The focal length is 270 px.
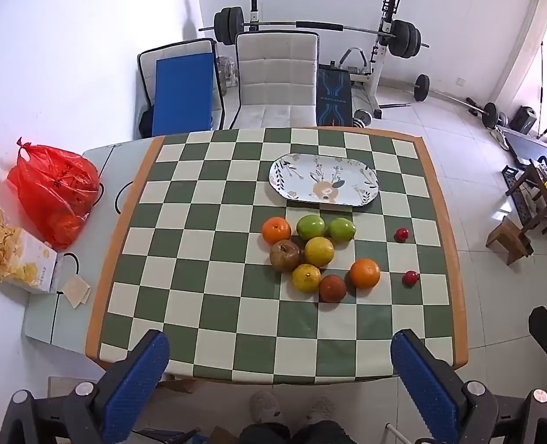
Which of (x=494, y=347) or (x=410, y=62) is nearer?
(x=494, y=347)

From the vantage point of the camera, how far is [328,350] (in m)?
0.471

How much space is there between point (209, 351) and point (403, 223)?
1.762 ft

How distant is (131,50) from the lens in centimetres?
100.2

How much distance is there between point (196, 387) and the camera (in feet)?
3.342

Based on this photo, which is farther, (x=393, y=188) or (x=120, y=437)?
(x=393, y=188)

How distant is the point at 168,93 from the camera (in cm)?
113.1

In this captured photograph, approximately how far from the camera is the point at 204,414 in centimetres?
95.0

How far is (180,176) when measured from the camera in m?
0.712

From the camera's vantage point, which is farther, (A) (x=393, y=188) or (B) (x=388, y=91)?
(B) (x=388, y=91)

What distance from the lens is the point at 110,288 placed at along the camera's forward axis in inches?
21.44

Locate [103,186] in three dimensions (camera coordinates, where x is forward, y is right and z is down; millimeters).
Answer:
(716, -528, -124)

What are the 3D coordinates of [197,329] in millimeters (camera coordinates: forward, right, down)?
(498, -157, 215)

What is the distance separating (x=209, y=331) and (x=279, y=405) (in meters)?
0.729

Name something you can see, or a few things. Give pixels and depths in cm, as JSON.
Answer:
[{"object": "red plastic bag", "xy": [54, 192], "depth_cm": 53.7}, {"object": "white chair", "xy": [275, 82], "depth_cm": 126.1}, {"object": "empty oval floral plate", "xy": [324, 181], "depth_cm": 67.6}, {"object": "green-and-white checked table", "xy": [207, 305], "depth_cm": 52.4}]

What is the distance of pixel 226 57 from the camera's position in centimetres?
204.4

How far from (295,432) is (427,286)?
0.877 meters

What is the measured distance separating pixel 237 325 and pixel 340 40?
7.859ft
